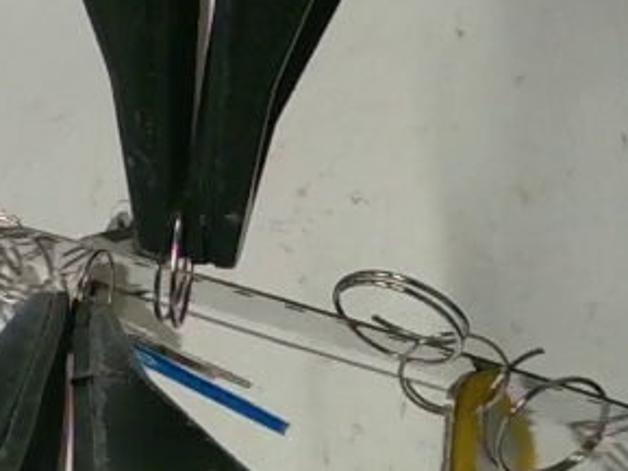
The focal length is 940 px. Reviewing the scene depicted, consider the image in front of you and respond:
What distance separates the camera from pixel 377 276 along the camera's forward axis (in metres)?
0.428

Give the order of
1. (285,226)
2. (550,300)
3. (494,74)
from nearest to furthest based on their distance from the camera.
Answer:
(550,300)
(494,74)
(285,226)

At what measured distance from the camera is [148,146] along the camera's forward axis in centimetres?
15.0

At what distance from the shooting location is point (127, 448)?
8.5 cm

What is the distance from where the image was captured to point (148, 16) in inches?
5.34

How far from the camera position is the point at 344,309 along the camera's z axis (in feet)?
1.423

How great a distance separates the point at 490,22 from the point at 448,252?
11.0 cm

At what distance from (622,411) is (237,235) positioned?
0.224 meters

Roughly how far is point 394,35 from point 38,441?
0.408 m

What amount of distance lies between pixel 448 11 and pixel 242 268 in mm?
158

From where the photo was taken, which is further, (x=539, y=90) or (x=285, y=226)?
(x=285, y=226)

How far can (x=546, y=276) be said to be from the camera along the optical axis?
384mm

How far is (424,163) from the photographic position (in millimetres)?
439

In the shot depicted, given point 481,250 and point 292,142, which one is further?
point 292,142

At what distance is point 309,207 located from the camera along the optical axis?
0.471 metres

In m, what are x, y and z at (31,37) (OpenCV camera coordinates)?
(-0.223, -0.158, 0.720)

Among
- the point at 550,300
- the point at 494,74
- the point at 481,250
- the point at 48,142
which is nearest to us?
the point at 550,300

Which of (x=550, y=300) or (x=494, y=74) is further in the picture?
(x=494, y=74)

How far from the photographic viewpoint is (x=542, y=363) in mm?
372

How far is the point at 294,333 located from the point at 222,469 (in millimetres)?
365

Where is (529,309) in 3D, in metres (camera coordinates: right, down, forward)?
(0.079, 0.028, 0.383)

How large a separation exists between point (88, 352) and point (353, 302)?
319 millimetres

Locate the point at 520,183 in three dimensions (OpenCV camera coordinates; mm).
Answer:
(80, -21, 406)
